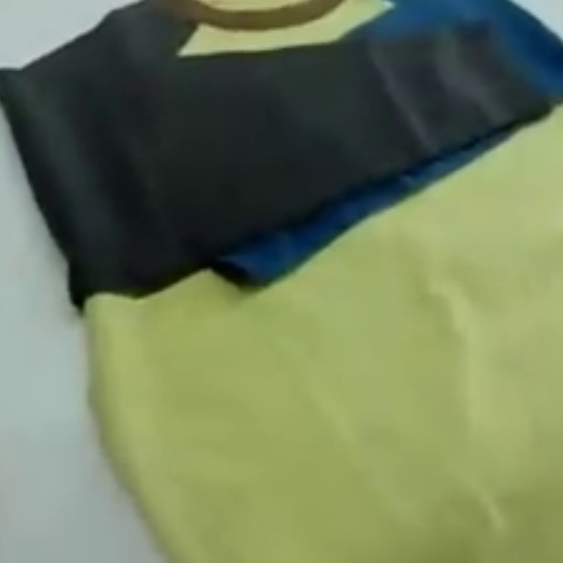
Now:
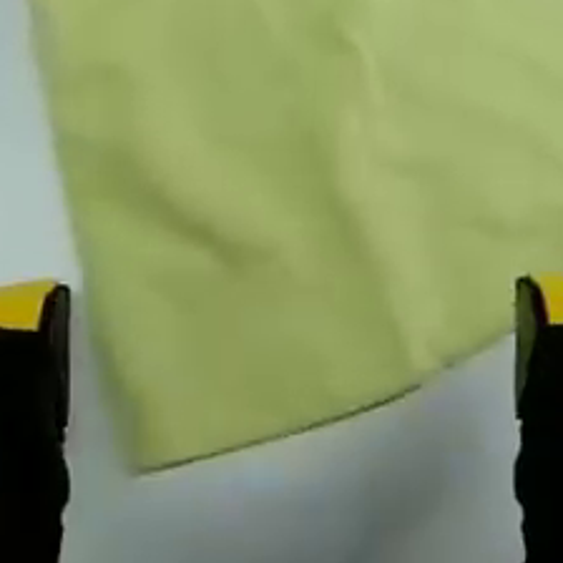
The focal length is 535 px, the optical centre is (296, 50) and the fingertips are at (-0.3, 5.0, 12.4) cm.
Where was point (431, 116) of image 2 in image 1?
[548, 521]
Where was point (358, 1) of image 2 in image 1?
[468, 440]
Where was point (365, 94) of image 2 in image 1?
[492, 534]
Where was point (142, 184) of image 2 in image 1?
out of view
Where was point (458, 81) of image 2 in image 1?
out of view
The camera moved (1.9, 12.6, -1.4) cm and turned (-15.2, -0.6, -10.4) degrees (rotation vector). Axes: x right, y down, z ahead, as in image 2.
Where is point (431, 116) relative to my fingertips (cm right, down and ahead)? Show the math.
Same point in image 1: (548, 521)
Lens distortion: too large to triangulate
Estimated depth ≈ 17.5 cm
Right of the camera = (x - centre x) × depth / focal length = (431 - 296) × 17.5 / 535 = 4.4 cm
Down from the camera = (y - centre y) × depth / focal length = (116 - 50) × 17.5 / 535 = 2.2 cm
From the fingertips = (right, down, depth) - fingertips = (4.4, 2.2, 17.5) - (-0.3, 5.0, 12.4) = (4.7, -2.8, 5.1) cm
Between the fingers? no
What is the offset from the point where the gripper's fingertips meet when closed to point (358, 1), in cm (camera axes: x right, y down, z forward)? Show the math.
Same point in image 1: (468, 440)
Lens distortion: too large to triangulate
Estimated depth ≈ 19.6 cm
Right of the camera = (x - centre x) × depth / focal length = (358 - 296) × 19.6 / 535 = 2.3 cm
Down from the camera = (y - centre y) × depth / focal length = (1 - 50) × 19.6 / 535 = -1.8 cm
From the fingertips = (right, down, depth) - fingertips = (2.3, -1.8, 19.6) - (-0.3, 5.0, 12.4) = (2.6, -6.8, 7.2) cm
Between the fingers? no
